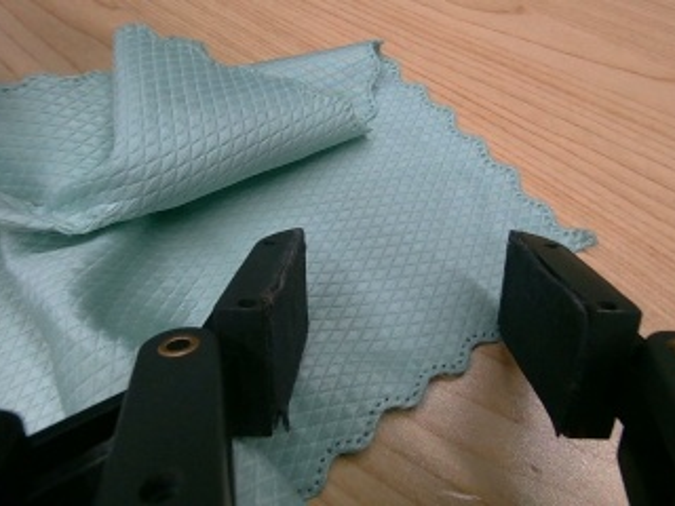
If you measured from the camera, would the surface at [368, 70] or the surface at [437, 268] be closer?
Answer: Closer: the surface at [437, 268]
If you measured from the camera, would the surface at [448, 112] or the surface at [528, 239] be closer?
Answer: Closer: the surface at [528, 239]
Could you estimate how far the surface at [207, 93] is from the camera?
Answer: I'd estimate 4.2 inches.
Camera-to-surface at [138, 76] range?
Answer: Its depth is about 4.2 inches.
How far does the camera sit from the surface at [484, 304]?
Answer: About 4.2 inches from the camera.
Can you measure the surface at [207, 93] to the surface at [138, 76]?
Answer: Approximately 0.6 inches.
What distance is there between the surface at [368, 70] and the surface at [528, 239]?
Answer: Straight line: 3.3 inches.
